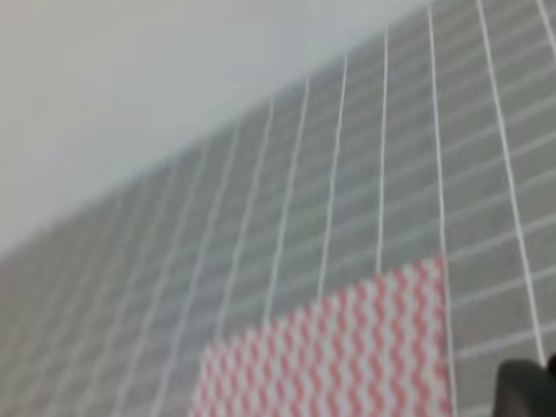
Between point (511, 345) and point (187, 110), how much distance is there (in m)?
0.553

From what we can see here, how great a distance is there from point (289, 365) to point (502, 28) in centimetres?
33.4

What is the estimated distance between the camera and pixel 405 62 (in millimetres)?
691

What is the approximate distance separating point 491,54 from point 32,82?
51.0 centimetres

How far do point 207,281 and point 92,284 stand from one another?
0.206 m

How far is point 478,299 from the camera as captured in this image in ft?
1.379

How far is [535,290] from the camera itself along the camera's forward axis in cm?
39.9

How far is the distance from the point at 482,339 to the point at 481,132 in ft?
0.622

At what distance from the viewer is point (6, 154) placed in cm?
91.6

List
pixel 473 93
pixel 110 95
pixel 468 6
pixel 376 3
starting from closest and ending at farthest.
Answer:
pixel 473 93 → pixel 468 6 → pixel 376 3 → pixel 110 95

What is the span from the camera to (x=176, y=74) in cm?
82.7

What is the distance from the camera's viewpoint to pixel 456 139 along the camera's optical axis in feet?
1.801

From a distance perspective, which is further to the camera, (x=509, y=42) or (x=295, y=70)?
(x=295, y=70)

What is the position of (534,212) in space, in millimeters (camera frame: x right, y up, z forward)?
(150, -3, 443)

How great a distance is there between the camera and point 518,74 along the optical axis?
559 millimetres

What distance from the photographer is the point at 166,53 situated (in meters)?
0.810

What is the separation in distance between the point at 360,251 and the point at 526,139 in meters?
0.131

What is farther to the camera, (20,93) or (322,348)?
(20,93)

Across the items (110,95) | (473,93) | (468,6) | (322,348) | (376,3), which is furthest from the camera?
(110,95)

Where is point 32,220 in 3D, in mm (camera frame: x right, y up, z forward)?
(-327, -15, 983)

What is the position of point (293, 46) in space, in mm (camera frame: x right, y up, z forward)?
(16, 168, 794)

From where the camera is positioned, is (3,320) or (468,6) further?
(3,320)

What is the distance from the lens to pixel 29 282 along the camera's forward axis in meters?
0.905
